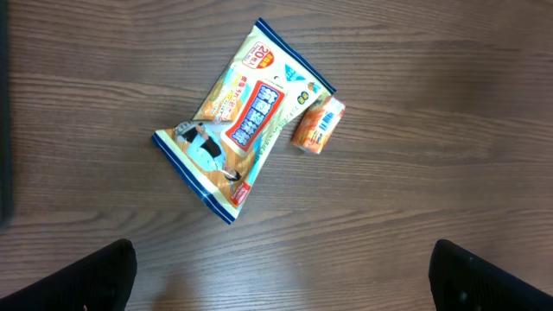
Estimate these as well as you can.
**Would the gripper still be short of the packet at column 216, row 147 after advancing 120 mm in the direction it points?
A: Yes
B: No**
A

**How much lateral travel brings the tool tip in line with the packet at column 216, row 147?
A: right: 71 mm
B: left: 71 mm**
B

